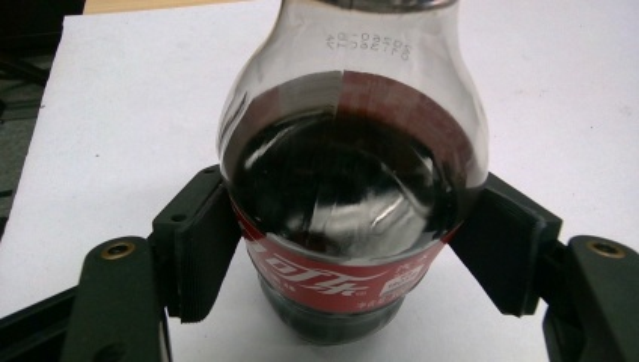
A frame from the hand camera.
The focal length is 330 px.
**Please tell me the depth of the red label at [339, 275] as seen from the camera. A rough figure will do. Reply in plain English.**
The red label at [339, 275] sits 3 inches from the camera.

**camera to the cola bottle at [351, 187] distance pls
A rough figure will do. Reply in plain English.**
The picture puts the cola bottle at [351, 187] at a depth of 3 inches.

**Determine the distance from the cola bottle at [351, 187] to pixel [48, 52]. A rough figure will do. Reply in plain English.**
Between the cola bottle at [351, 187] and pixel [48, 52], the distance is 60 inches.

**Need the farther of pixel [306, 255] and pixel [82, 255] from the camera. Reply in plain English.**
Checking pixel [306, 255] against pixel [82, 255], the farther from the camera turns out to be pixel [82, 255].

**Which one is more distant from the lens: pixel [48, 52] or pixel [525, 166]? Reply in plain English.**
Between pixel [48, 52] and pixel [525, 166], the object deeper in the scene is pixel [48, 52].

